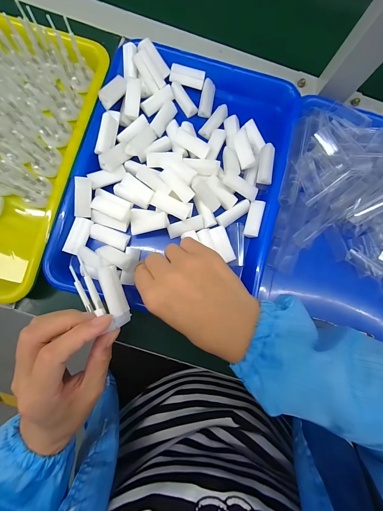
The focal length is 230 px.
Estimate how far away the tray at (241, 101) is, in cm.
29.4
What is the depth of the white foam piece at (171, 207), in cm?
28.6
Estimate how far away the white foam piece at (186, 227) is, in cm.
29.7
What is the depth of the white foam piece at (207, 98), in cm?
31.5
